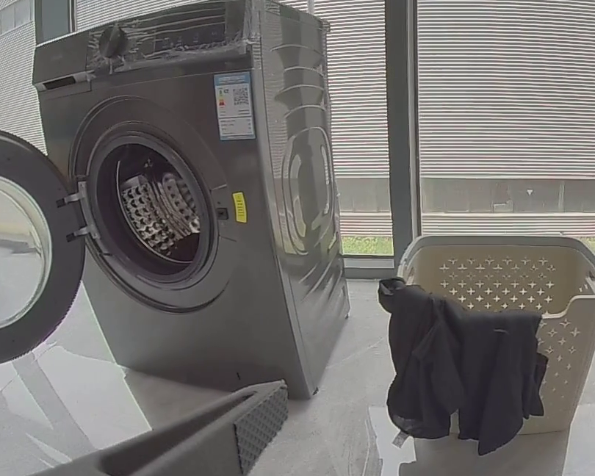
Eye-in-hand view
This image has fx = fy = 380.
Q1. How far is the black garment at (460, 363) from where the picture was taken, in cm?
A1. approx. 56.8 cm

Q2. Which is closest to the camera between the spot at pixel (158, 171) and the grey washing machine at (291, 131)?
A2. the grey washing machine at (291, 131)

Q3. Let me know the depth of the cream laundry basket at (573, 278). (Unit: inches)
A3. approx. 26.0 in

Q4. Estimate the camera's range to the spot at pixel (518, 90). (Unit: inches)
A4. approx. 38.3 in

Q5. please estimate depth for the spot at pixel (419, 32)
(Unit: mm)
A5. approx. 1025 mm

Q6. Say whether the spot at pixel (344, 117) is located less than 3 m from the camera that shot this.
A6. yes

